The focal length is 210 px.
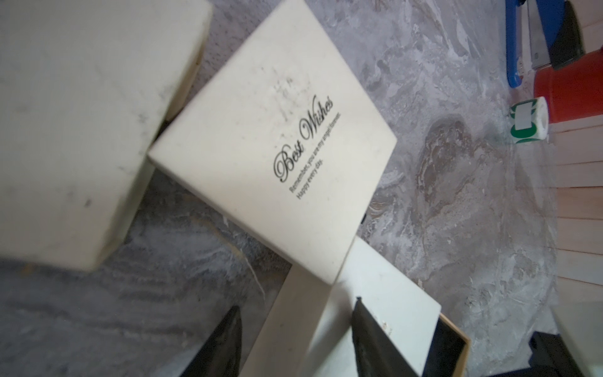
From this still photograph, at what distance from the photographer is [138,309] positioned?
0.084 m

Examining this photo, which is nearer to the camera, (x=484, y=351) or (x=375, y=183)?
(x=375, y=183)

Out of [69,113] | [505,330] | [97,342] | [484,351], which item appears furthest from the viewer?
[505,330]

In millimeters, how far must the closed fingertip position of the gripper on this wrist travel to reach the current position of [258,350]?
30

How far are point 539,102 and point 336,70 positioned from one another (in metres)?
0.349

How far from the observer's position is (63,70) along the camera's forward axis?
5.1cm

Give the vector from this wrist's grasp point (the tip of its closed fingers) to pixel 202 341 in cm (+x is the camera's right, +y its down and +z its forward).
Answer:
(-4.3, 1.3, 0.0)

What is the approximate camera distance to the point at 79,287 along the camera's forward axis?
7.5 cm

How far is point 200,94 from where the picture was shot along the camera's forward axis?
6.7 cm

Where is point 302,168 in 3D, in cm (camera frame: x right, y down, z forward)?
(0.2, -0.9, 8.4)

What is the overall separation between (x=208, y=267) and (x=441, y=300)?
218 mm

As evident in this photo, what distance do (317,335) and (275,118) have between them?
8.1 centimetres

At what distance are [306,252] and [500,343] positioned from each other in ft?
1.227

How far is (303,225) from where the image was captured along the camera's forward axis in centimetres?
8.3

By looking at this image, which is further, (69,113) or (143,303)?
(143,303)

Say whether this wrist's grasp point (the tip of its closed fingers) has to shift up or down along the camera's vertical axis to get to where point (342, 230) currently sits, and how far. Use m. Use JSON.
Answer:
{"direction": "up", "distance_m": 0.035}

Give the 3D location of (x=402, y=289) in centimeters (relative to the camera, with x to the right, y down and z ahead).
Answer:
(5.7, 4.8, 11.3)

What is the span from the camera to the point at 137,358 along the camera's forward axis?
0.275 ft

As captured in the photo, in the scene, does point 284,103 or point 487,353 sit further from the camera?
point 487,353

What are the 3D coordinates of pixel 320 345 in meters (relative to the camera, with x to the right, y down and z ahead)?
(0.010, 0.057, 0.084)

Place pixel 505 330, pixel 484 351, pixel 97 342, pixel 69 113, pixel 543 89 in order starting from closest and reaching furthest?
pixel 69 113 → pixel 97 342 → pixel 484 351 → pixel 505 330 → pixel 543 89

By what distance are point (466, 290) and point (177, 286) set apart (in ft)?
0.917

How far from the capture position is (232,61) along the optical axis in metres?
0.072

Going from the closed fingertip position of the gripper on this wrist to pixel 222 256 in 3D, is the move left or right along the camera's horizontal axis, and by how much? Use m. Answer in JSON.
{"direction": "left", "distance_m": 0.035}

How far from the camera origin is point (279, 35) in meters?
0.080

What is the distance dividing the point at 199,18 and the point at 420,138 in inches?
7.10

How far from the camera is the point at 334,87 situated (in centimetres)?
9.2
